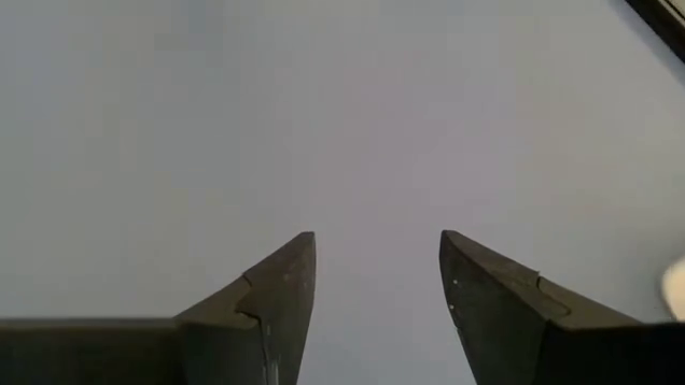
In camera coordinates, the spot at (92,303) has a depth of 17.7 cm.
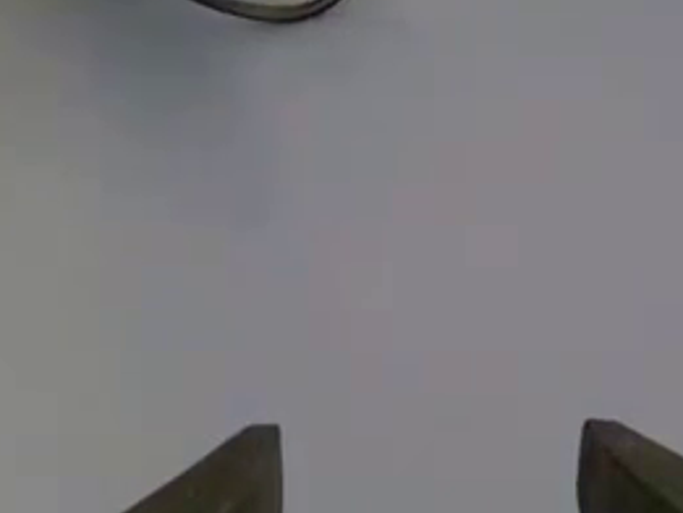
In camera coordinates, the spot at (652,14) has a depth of 29.0 cm.
